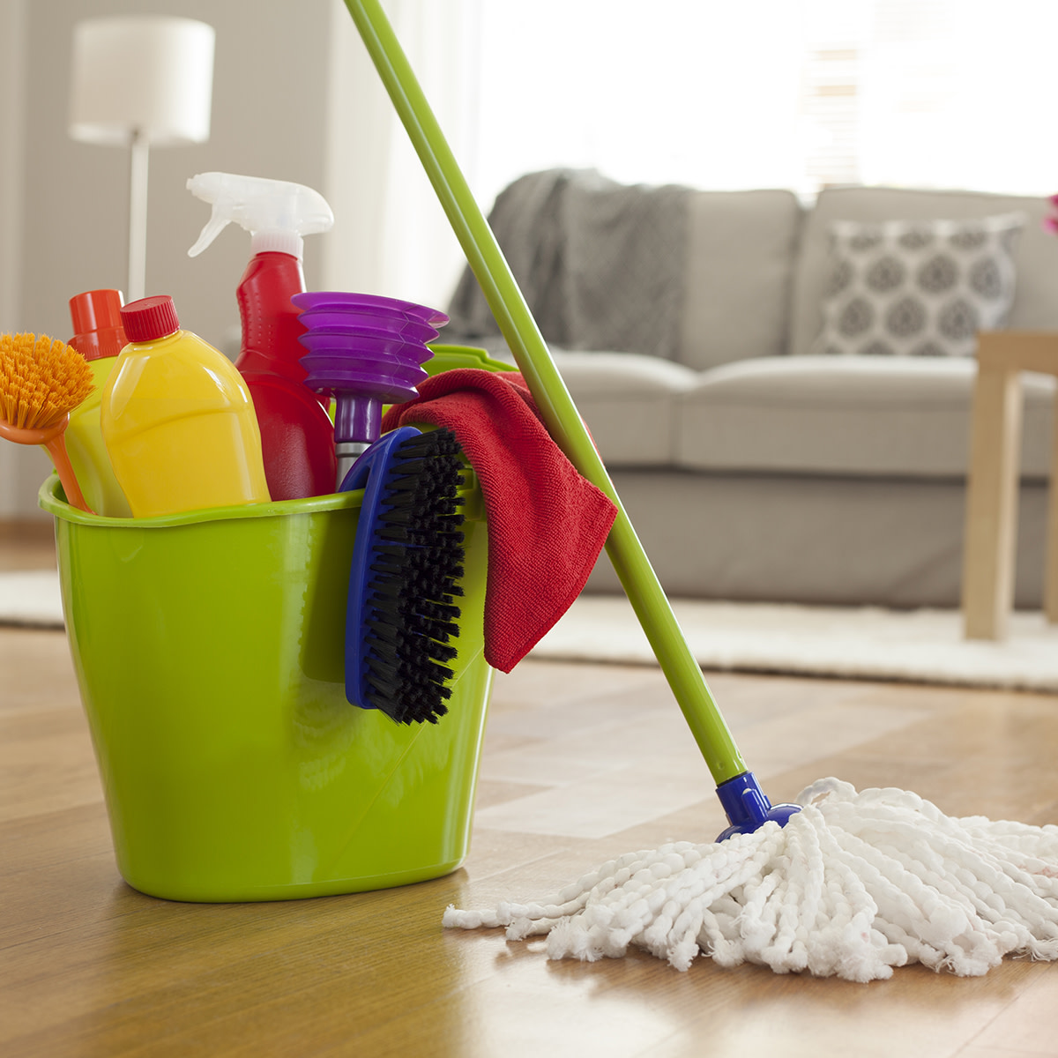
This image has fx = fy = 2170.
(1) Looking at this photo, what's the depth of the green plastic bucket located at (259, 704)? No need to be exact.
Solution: 1.5 m.
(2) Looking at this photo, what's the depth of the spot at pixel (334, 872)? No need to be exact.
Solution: 1.5 m.
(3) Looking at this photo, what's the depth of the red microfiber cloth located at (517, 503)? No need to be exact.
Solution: 1.5 m.
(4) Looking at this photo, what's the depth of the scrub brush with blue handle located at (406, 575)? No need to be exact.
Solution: 1.4 m.
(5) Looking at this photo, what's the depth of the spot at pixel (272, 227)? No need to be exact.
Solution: 1.6 m.
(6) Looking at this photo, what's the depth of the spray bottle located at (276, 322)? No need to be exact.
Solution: 1.6 m.
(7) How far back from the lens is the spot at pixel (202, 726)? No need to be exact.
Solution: 1.5 m.
